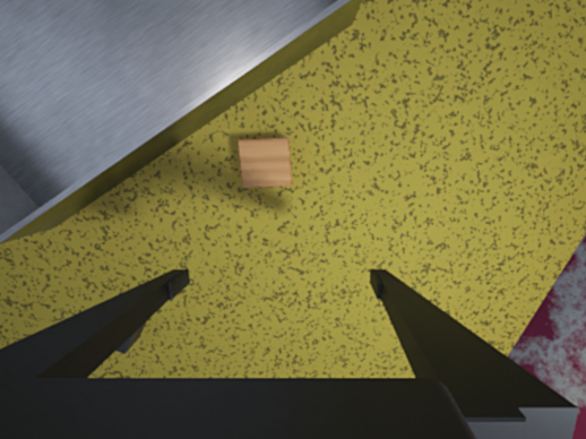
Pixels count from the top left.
The spot at (464, 96) to the block at (265, 162), how far?
A) 12 in B) 41 in C) 7 in D) 22 in
Answer: C) 7 in
Along the viewing direction, how far away is the spot at (98, 231)?
A) 10 in B) 5 in
Answer: A) 10 in
What's the z-distance of the spot at (258, 125) from the camera?
A) 13 in B) 9 in
Answer: B) 9 in
Report the depth value at the block at (265, 162).
A) 9 in B) 4 in
Answer: A) 9 in
What's the camera's distance to the spot at (483, 152)?
A) 2 in B) 4 in C) 9 in D) 1 in
Answer: C) 9 in
what is distance of the spot at (536, 186) to the camera
A) 9 in B) 20 in
Answer: A) 9 in
Distance of the spot at (180, 404) relative to the spot at (483, 152)?
A) 7 in B) 11 in
Answer: B) 11 in
So how far away from us is the spot at (180, 404) in this picture?
A) 1 in B) 3 in C) 2 in
Answer: C) 2 in
